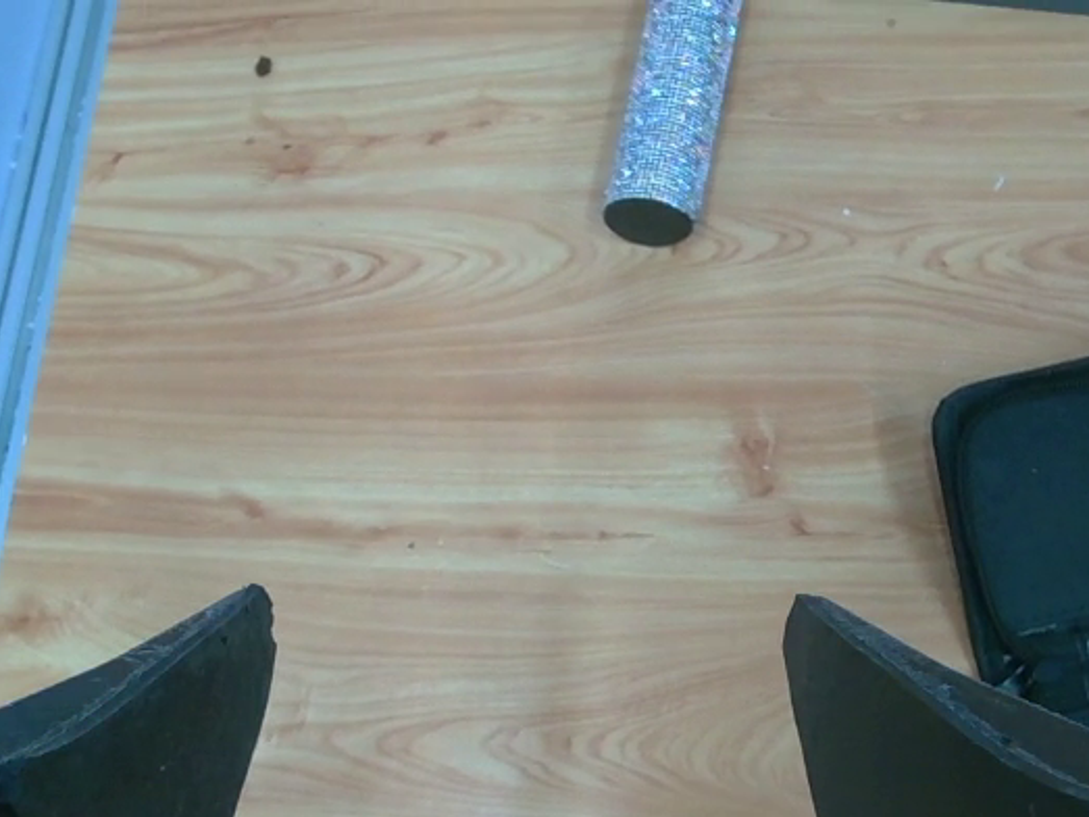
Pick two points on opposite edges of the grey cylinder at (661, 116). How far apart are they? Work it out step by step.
True span ≈ 3.8 cm
Endpoints: (628, 109), (718, 128)
Apparent span = √((718 - 628)² + (128 - 109)²) = 92 px
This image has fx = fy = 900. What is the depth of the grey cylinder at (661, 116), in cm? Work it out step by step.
Distance from the camera = focal length × true span / apparent span = 900 × 3.8 / 92 = 37.2 cm
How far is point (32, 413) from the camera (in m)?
0.406
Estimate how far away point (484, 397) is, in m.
0.381
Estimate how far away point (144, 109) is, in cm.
44.1
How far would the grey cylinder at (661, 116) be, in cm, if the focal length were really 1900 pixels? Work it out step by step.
Distance from the camera = focal length × true span / apparent span = 1900 × 3.8 / 92 = 78.5 cm
